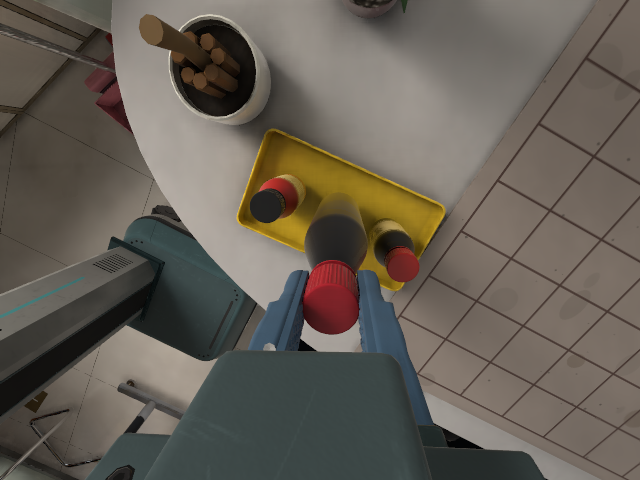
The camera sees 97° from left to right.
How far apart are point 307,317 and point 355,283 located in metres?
0.030

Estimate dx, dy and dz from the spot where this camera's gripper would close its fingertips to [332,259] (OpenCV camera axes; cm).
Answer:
(0.0, -1.4, 0.1)

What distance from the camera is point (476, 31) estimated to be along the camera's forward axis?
309 mm

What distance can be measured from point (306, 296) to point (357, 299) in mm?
24

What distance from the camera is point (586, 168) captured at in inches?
13.23

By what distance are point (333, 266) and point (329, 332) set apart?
1.33 inches

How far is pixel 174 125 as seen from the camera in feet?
1.197

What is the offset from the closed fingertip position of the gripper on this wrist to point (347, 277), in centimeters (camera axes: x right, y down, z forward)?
(0.6, -0.7, -2.4)

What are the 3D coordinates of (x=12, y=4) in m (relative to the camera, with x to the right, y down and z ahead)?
(-0.879, -0.673, 0.805)

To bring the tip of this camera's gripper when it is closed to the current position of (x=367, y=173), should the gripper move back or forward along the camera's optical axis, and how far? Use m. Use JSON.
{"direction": "forward", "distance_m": 0.189}

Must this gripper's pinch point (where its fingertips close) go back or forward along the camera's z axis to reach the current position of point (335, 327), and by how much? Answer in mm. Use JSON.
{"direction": "back", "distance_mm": 30}

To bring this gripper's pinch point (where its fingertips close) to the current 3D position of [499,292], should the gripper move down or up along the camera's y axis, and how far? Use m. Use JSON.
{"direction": "down", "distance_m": 0.047}

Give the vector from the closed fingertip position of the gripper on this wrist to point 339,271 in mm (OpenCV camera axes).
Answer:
(2, -9, -22)

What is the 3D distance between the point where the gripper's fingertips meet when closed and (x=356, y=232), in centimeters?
5.5

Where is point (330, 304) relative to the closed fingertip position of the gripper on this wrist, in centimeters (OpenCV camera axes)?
(-0.3, 0.5, -3.4)

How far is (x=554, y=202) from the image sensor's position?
1.149ft

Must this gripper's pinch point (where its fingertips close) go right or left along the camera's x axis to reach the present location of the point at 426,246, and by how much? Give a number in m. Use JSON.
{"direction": "right", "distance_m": 0.128}

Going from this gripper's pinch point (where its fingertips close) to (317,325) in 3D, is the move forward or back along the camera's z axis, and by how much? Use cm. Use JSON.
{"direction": "back", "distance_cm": 3.0}

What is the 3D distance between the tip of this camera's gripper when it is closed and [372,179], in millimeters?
228

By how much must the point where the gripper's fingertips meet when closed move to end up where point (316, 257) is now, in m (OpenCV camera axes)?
(-0.010, -0.014, 0.013)
